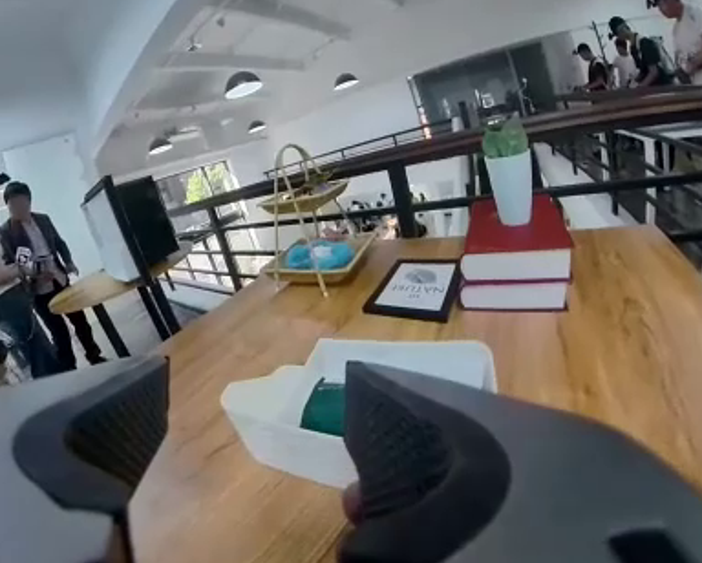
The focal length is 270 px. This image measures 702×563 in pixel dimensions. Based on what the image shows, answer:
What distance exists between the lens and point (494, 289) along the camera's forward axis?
46.0cm

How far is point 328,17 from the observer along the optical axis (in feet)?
11.797

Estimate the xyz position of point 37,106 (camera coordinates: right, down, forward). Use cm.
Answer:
(-329.9, -183.1, 130.9)

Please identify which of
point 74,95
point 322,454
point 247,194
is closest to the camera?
point 322,454

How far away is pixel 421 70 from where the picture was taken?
4515 mm

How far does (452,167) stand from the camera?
4498mm

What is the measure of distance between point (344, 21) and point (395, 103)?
1.895 m

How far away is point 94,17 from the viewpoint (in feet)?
3.344

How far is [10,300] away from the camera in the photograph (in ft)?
2.125

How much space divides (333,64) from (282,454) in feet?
20.992

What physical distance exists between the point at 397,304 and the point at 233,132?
6263 mm

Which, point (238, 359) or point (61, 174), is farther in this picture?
point (61, 174)

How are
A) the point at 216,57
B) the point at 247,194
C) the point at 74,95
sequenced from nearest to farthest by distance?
the point at 247,194 → the point at 74,95 → the point at 216,57

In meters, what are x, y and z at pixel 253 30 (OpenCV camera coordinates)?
(-1.257, -3.929, 3.040)

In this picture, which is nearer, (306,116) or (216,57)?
(216,57)

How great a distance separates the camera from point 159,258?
3.908 feet

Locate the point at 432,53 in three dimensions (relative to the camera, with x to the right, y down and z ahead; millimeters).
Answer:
(1814, -4023, 4233)

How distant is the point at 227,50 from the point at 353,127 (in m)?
3.036

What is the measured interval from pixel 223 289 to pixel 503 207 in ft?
6.422

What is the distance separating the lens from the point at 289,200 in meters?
0.592

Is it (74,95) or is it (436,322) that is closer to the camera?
(436,322)

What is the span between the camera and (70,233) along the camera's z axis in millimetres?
2011

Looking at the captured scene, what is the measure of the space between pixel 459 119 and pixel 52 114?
258.95 inches
